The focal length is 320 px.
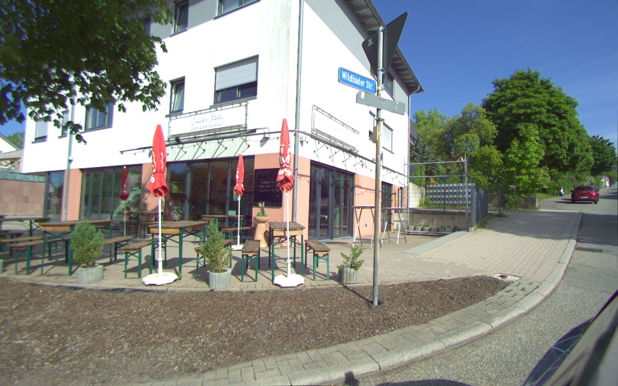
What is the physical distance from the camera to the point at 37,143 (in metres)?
17.4

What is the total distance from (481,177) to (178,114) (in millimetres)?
22242

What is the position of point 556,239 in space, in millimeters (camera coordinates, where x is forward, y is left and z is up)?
(8698, -6842, -1321)

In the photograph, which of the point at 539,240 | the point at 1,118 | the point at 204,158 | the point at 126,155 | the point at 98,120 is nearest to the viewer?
the point at 1,118

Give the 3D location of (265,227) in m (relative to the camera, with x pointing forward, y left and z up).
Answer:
(8.37, 1.03, -0.95)

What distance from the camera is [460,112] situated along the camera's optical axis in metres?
27.2

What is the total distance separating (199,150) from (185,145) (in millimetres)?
738

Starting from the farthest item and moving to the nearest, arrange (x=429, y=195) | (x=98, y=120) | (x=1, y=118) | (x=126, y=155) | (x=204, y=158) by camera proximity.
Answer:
1. (x=429, y=195)
2. (x=98, y=120)
3. (x=126, y=155)
4. (x=204, y=158)
5. (x=1, y=118)

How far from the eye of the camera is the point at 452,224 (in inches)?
618

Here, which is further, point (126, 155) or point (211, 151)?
point (126, 155)

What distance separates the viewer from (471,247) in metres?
7.60

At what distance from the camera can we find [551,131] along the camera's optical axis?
25022 millimetres

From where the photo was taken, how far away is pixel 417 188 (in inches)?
866

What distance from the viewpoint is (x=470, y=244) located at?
7973 mm

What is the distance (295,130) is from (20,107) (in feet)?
19.0

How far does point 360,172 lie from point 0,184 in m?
29.2

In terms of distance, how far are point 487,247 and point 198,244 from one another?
719 centimetres

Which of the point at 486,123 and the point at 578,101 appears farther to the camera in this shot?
the point at 578,101

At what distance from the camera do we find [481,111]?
24656 millimetres

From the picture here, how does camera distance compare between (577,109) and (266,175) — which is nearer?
(266,175)

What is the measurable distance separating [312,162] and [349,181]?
3221 mm

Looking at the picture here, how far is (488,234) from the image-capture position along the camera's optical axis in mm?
10015

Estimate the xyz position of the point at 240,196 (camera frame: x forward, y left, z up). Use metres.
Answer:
(7.87, 1.59, -0.16)
